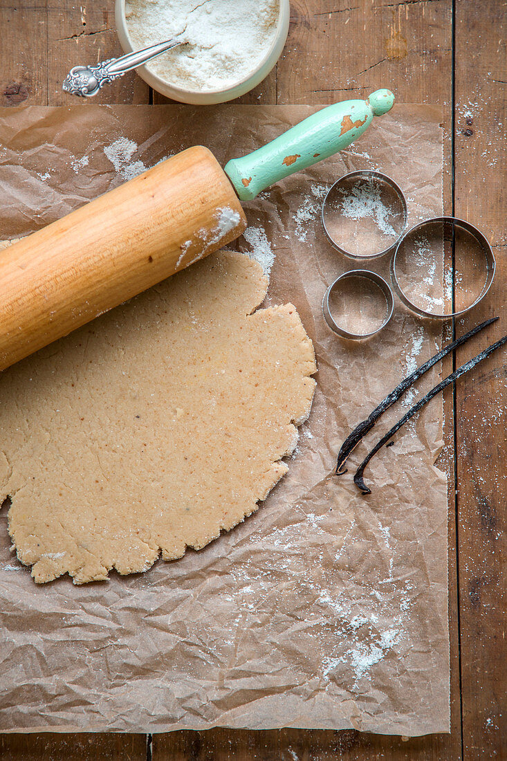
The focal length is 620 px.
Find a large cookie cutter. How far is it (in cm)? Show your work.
Location: (452, 239)
Endpoints: (406, 306), (474, 226)
Apparent span = sqrt((474 - 406)^2 + (306 - 226)^2) = 105 px
True span ≈ 6.9 cm
Distance = focal length * true span / apparent span = 620 * 6.9 / 105 = 40.7 cm
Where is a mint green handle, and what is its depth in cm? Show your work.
Location: (306, 143)
Endpoints: (233, 184), (393, 96)
Apparent span = sqrt((393 - 233)^2 + (184 - 96)^2) = 183 px
True span ≈ 10.8 cm
Distance = focal length * true span / apparent span = 620 * 10.8 / 183 = 36.6 cm
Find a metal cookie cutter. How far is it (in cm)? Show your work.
Location: (422, 267)
Endpoints: (395, 293), (487, 241)
Apparent span = sqrt((487 - 395)^2 + (293 - 241)^2) = 106 px
True span ≈ 7.0 cm
Distance = focal length * true span / apparent span = 620 * 7.0 / 106 = 40.9 cm
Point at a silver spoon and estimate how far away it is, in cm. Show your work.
Location: (111, 69)
Endpoints: (64, 89), (186, 40)
Apparent span = sqrt((186 - 64)^2 + (89 - 40)^2) = 131 px
True span ≈ 7.4 cm
Distance = focal length * true span / apparent span = 620 * 7.4 / 131 = 35.0 cm
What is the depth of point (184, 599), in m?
0.39
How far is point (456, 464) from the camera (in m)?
0.41
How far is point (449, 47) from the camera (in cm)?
41.1
